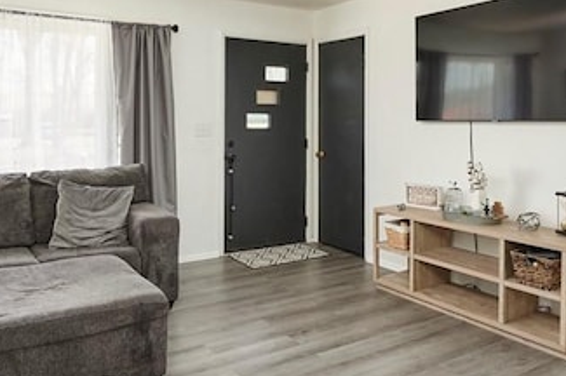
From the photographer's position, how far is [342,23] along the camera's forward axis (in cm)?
502

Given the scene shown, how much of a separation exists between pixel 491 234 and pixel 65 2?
3.58 m

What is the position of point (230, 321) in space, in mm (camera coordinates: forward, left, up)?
(3583, 330, -834)

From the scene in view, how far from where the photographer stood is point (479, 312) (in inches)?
138

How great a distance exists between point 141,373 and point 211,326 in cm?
83

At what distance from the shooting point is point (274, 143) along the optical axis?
5.30 meters

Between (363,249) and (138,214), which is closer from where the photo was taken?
(138,214)

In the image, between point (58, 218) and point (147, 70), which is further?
point (147, 70)

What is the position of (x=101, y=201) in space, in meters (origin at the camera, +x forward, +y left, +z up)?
(3.83, 1.26, -0.07)

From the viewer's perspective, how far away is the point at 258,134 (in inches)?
205

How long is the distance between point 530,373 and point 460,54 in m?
2.11

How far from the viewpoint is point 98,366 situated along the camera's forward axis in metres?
2.62

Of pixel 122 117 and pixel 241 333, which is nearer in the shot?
pixel 241 333

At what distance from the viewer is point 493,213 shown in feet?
11.9

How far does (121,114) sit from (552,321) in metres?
3.47

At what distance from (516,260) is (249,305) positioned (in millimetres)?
1777

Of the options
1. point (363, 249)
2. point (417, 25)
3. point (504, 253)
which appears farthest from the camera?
point (363, 249)

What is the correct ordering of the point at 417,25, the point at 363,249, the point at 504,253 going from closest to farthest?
the point at 504,253 < the point at 417,25 < the point at 363,249

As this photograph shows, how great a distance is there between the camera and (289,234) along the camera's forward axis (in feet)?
18.1

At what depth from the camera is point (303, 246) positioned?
215 inches

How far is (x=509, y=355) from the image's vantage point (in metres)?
3.05

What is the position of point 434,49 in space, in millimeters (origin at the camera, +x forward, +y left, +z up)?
(3962, -1166, 1066)

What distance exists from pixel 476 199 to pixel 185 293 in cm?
220
